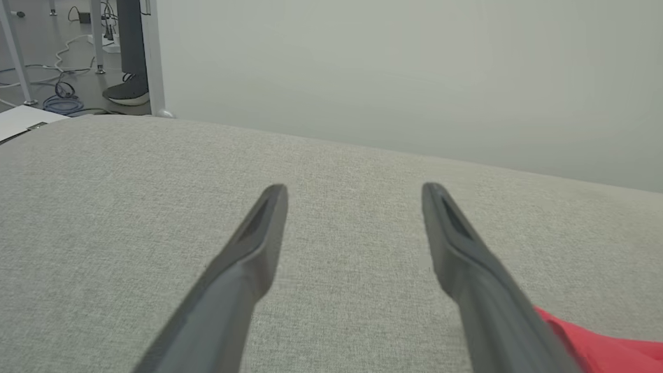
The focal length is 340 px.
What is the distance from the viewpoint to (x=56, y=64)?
1419 millimetres

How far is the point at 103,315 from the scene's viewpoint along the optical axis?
20.7cm

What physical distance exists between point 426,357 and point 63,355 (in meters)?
0.207

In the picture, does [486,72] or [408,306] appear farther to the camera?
[486,72]

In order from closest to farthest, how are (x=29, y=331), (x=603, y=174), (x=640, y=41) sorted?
(x=29, y=331) < (x=640, y=41) < (x=603, y=174)

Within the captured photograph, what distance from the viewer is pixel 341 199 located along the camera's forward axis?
0.327m

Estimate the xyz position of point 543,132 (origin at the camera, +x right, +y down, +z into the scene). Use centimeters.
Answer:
(42.3, -10.8, 66.1)

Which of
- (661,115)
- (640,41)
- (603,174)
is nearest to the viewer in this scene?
(640,41)

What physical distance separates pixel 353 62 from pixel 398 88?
0.323 ft

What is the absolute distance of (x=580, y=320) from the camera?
9.92 inches

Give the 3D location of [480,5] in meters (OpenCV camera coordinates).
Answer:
(0.245, -0.300, 0.539)

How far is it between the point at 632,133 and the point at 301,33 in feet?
2.235

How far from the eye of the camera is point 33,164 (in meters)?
0.320

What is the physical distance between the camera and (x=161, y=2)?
1.885 ft

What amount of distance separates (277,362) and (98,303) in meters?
0.117

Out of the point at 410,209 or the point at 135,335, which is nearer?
the point at 135,335

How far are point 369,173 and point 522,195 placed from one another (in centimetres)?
18.6

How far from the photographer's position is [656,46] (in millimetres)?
553

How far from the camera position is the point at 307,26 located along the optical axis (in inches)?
22.84

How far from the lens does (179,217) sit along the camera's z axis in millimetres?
279

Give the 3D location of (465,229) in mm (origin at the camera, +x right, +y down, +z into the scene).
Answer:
(34, 11, 86)

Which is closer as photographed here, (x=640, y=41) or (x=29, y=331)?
(x=29, y=331)

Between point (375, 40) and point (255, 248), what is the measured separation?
0.580 metres
